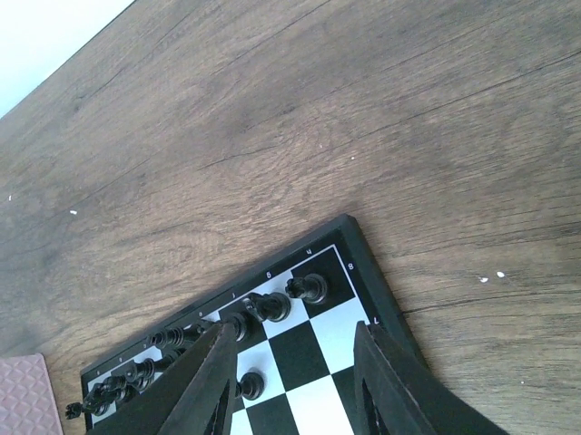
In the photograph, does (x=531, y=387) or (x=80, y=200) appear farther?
(x=80, y=200)

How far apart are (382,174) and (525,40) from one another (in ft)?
0.337

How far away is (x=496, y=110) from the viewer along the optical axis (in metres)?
0.191

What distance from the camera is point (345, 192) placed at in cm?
22.8

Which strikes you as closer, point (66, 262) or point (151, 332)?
point (151, 332)

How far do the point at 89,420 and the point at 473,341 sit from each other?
11.97 inches

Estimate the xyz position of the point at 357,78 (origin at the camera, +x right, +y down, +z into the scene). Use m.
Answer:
(0.047, -0.095, 0.240)

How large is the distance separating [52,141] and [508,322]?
1.765 feet

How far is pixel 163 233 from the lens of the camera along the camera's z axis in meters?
0.313

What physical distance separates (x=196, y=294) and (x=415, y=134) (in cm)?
19.7

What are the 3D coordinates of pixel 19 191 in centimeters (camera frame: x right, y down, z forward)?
(-37.7, -3.6, 49.1)

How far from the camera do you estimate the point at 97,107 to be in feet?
1.385

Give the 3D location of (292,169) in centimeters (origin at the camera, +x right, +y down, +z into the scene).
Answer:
(0.3, -3.5, 25.4)

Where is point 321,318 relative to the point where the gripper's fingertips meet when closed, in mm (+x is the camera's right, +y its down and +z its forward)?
(17, 23, 107)

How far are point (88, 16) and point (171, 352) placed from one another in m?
0.462

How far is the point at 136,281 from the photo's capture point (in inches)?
12.62

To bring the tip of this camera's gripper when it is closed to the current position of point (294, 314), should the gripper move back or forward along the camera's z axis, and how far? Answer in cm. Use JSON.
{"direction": "forward", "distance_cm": 11.6}

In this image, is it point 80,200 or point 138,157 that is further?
point 80,200

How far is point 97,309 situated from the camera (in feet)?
1.124

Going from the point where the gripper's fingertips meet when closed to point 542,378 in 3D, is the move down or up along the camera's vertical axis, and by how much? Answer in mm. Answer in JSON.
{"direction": "down", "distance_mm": 39}

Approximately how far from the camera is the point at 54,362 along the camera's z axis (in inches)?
14.33

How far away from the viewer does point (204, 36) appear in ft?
1.111

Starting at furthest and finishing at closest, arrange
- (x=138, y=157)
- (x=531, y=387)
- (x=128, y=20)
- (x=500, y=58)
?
1. (x=128, y=20)
2. (x=138, y=157)
3. (x=500, y=58)
4. (x=531, y=387)

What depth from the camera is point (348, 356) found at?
0.190 m

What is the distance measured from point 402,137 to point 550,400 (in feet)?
0.494

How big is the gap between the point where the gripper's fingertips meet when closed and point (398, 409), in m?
0.037

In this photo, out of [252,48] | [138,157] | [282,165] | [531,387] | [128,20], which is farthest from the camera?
[128,20]
